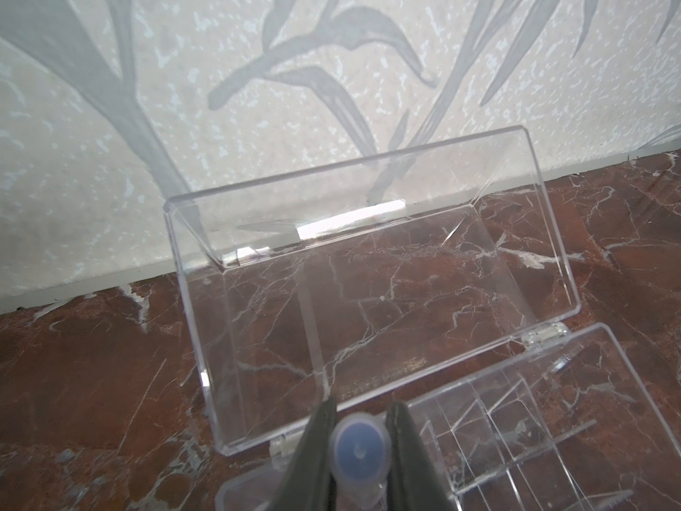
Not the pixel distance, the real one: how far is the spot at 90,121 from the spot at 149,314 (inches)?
6
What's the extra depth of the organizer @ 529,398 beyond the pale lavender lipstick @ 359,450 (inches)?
5
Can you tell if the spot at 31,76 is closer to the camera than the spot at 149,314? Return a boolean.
True
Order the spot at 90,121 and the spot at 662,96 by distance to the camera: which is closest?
spot at 90,121
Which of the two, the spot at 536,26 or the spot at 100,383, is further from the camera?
spot at 536,26
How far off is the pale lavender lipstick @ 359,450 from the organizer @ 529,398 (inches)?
8
